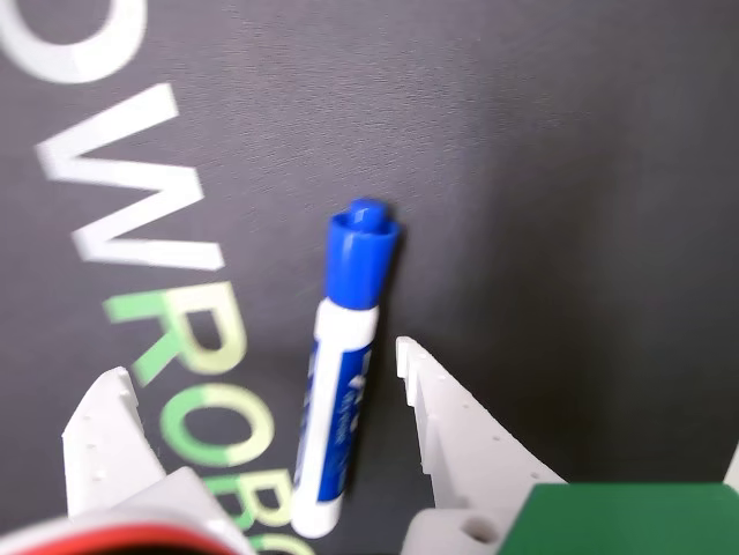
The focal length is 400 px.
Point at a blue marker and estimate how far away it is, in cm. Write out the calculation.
Position in the image: (341, 394)
Edge pixels: (309, 362), (367, 374)
Apparent size = √((367 − 309)² + (374 − 362)²) = 59 px
Physical size ≈ 1.7 cm
Distance from the camera = focal length × physical size ÷ apparent size = 400 × 1.7 ÷ 59 = 11.5 cm
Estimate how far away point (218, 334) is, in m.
0.13
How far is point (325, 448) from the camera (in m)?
0.13
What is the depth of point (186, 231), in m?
0.12
